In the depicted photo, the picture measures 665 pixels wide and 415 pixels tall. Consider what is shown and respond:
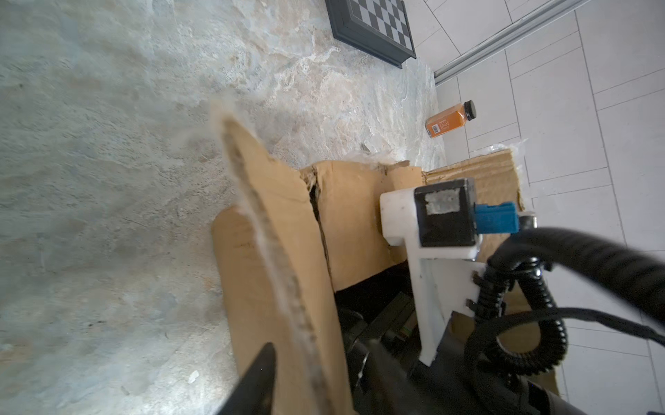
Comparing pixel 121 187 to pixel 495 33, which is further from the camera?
pixel 495 33

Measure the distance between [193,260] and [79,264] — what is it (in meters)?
0.073

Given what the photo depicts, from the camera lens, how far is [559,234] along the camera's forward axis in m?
0.077

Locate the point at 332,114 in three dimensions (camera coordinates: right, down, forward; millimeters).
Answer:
(18, -160, 373)

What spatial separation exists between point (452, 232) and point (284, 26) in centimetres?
36.1

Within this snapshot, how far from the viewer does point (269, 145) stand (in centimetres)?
28.5

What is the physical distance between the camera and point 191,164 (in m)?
0.222

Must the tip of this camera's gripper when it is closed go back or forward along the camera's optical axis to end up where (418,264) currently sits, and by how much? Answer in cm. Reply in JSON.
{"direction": "forward", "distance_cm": 3.0}

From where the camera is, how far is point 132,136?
0.195 meters

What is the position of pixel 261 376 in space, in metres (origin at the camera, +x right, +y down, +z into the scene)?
(-0.018, 0.043, 0.070)

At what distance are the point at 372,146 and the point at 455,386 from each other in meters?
0.381

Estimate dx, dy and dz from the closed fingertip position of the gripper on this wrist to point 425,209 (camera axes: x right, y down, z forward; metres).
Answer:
(0.053, -0.056, 0.023)

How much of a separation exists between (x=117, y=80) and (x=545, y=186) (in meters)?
0.841

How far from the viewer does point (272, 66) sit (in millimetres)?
305

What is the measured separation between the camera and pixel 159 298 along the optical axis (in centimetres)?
19.3

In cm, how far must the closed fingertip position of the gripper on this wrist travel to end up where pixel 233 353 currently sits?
16.8

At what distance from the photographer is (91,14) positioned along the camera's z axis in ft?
0.619

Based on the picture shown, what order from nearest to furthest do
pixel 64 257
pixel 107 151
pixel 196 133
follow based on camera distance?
pixel 64 257 → pixel 107 151 → pixel 196 133

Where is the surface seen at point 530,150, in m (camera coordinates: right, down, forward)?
(0.552, -0.175, 0.612)

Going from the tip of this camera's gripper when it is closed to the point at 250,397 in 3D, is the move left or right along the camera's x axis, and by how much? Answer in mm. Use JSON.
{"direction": "left", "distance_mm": 18}

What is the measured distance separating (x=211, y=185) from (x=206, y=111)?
0.239ft

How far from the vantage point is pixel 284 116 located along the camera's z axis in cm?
30.6

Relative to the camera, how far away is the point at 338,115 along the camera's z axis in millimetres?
383

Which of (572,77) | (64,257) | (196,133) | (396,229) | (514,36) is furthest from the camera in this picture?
(514,36)

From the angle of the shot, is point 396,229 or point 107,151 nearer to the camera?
point 396,229

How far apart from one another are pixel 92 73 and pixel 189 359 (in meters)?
0.233

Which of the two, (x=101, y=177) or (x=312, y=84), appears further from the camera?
(x=312, y=84)
